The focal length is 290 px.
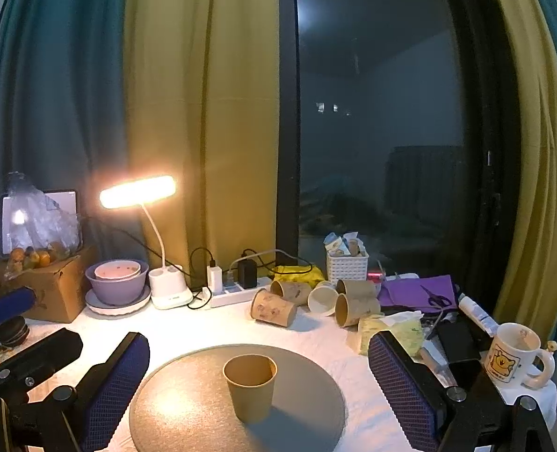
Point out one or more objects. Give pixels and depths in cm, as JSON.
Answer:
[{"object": "lit desk lamp", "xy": [139, 191], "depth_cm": 50.9}, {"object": "mat", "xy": [188, 418], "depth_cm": 31.5}]

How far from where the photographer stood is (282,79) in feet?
2.323

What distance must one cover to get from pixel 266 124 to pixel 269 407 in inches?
22.43

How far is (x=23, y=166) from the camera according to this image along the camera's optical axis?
1.812ft

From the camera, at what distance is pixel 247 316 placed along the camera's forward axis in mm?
621

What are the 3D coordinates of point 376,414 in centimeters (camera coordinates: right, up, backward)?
(14.5, -26.3, -32.8)

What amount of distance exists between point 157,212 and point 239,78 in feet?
1.215

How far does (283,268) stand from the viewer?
2.427 feet

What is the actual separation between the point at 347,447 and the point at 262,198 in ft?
1.858

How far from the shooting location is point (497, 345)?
1.137 ft

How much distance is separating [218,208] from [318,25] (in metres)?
0.648

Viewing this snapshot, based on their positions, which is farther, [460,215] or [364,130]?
[460,215]

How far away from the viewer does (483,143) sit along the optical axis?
90.0 centimetres

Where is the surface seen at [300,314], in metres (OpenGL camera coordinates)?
(0.051, -0.201, -0.634)

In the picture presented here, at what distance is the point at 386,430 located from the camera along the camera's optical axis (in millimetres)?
297

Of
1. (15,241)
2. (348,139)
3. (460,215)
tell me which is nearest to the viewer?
(15,241)

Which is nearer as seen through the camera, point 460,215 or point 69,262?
point 69,262

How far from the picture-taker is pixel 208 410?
336 millimetres
